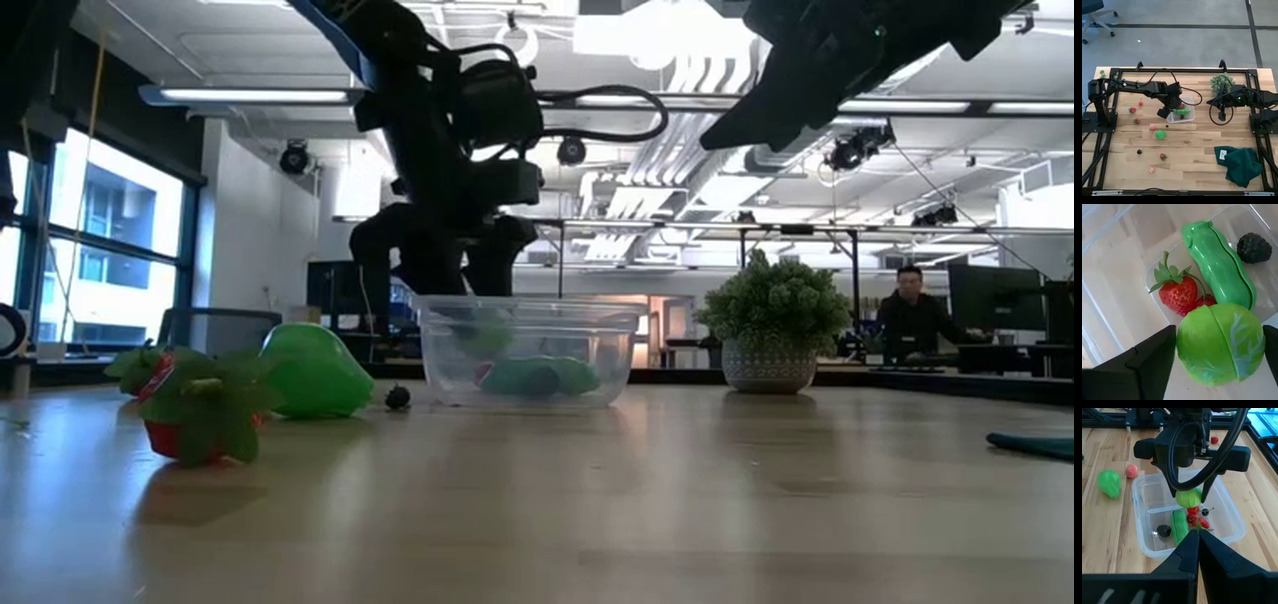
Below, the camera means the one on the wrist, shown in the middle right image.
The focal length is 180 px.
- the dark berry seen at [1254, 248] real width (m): 0.028
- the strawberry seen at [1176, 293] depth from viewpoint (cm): 13.5
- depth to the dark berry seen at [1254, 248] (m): 0.133
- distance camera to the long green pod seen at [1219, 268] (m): 0.129
